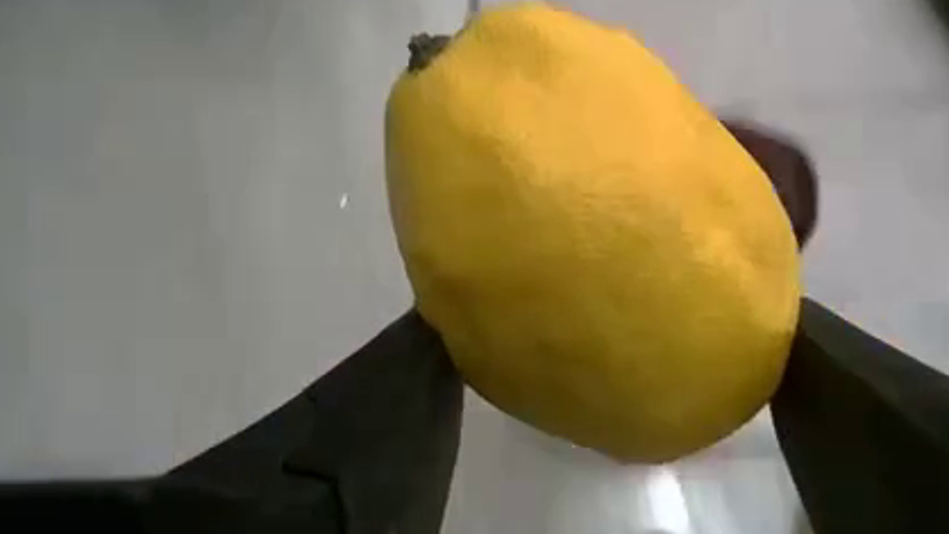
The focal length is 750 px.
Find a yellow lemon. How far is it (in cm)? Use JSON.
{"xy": [598, 246], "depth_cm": 8.1}
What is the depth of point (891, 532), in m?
0.074
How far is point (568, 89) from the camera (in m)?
0.086
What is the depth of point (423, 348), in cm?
8.8
